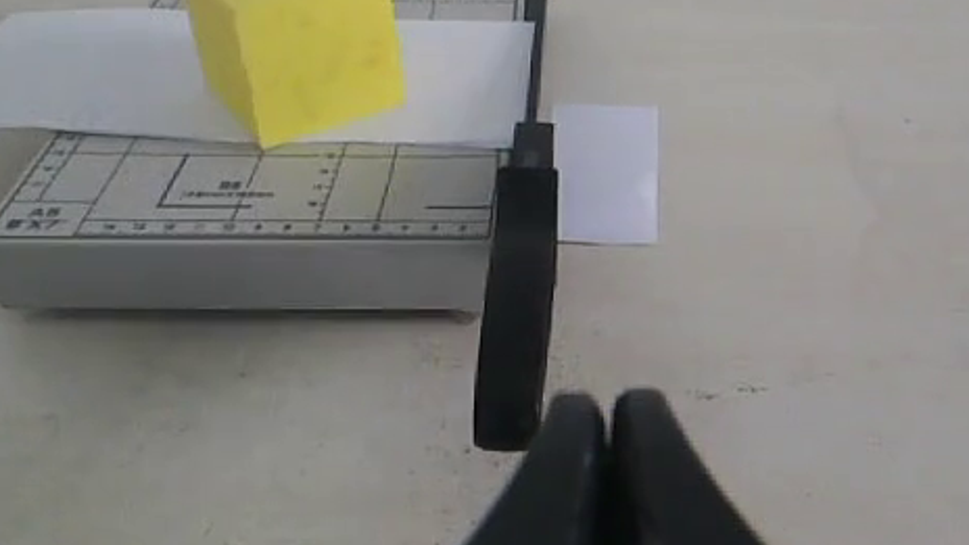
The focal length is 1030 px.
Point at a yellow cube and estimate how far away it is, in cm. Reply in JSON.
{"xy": [289, 3], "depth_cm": 37.2}
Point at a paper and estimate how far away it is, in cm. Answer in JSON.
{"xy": [604, 140], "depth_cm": 47.4}
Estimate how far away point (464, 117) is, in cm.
41.7
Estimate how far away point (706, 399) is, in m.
0.35
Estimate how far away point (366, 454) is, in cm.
33.0
